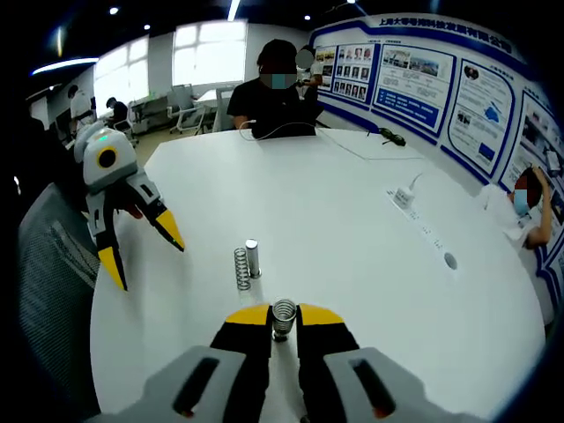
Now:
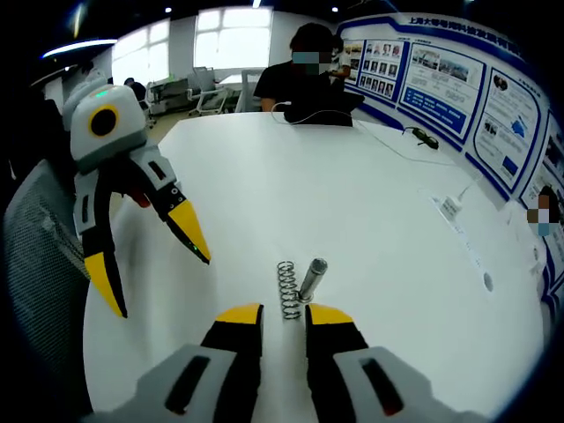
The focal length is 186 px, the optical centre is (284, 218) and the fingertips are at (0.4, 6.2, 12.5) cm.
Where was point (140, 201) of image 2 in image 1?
[135, 214]
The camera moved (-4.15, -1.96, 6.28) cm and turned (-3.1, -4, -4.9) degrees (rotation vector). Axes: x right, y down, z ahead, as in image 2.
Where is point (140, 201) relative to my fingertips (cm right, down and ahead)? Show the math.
In image 1: (135, 214)
Lens distortion: too large to triangulate
Estimated depth ≈ 15.7 cm
Right of the camera ≈ -15.6 cm
Down from the camera ≈ -1.8 cm
Offset = (right, down, depth) - fingertips = (-15.6, -1.8, 15.7) - (0.4, 6.2, 12.5) = (-16.0, -8.0, 3.2) cm
Is that point where the fingertips would close? no
